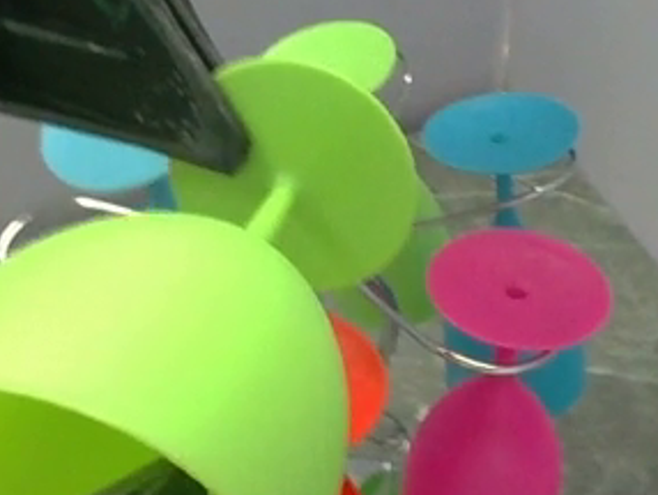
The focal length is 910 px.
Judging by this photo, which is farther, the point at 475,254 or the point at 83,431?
the point at 475,254

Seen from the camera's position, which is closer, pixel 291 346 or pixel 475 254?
pixel 291 346

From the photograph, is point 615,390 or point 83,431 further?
point 615,390

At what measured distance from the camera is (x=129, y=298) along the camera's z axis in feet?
0.480

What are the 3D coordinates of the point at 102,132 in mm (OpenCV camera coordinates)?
(-63, -32, 276)

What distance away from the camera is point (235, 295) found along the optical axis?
160 millimetres

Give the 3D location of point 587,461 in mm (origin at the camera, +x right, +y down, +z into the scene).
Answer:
(201, 166, 675)

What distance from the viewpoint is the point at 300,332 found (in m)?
0.167

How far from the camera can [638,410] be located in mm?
702

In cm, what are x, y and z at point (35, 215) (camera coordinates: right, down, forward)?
(-27.1, -2.7, 91.3)

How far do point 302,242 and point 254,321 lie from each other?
0.127 metres

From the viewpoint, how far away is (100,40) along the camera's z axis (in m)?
0.267

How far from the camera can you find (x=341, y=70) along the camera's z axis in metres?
0.472

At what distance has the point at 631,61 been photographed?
77.2 centimetres

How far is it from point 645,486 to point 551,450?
11.45 inches

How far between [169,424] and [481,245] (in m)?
0.270

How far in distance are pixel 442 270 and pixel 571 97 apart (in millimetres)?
574

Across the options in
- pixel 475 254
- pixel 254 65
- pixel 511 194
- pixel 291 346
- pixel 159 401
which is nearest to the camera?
pixel 159 401

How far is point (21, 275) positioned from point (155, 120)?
12.1 cm

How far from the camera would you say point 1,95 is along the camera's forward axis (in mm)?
277

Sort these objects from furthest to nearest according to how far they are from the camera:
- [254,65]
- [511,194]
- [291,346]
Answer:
[511,194], [254,65], [291,346]

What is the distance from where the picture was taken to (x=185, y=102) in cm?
26.8

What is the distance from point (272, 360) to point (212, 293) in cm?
1.5
